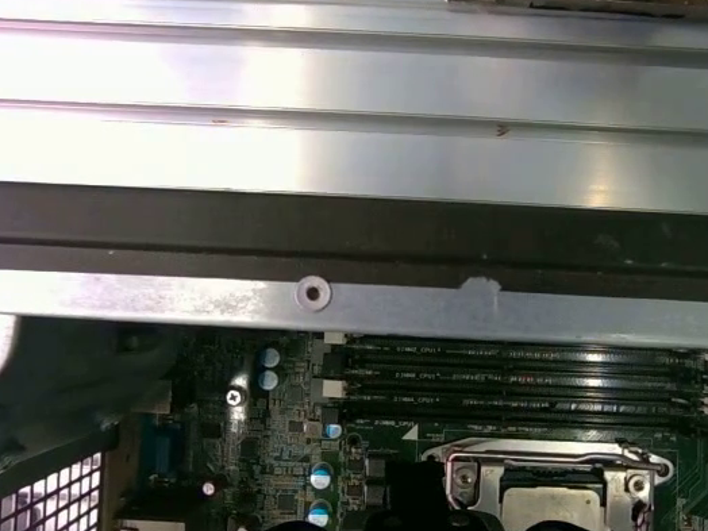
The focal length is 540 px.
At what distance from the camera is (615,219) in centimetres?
7.2

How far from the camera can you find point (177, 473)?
0.713ft

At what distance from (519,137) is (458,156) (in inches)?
1.21

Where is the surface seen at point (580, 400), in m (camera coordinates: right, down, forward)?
(0.092, 0.055, 0.212)

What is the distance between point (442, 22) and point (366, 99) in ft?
0.17

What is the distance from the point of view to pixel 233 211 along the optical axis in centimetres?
7.5

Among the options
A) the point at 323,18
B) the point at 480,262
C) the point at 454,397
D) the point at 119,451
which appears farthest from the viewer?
the point at 323,18

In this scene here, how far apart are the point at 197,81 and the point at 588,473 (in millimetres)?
246

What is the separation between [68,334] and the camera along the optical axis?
11.1cm

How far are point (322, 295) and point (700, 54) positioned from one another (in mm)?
268

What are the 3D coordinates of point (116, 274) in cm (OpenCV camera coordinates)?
(-3.3, 0.1, 7.6)

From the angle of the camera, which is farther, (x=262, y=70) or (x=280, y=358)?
(x=262, y=70)

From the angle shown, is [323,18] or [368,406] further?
[323,18]

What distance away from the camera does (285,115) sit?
26.0cm

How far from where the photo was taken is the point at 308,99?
0.852 feet

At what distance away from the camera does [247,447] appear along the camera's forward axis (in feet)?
0.72

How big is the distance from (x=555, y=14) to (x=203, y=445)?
25.2 centimetres

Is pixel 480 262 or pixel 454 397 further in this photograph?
pixel 454 397

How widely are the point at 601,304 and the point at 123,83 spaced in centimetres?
25.5

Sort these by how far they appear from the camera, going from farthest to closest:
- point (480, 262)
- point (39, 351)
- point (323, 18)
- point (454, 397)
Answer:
point (323, 18), point (454, 397), point (39, 351), point (480, 262)

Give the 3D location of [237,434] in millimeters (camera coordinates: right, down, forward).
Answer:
(-48, 69, 219)

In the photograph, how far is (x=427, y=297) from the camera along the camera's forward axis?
7.3 centimetres

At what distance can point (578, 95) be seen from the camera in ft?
0.83
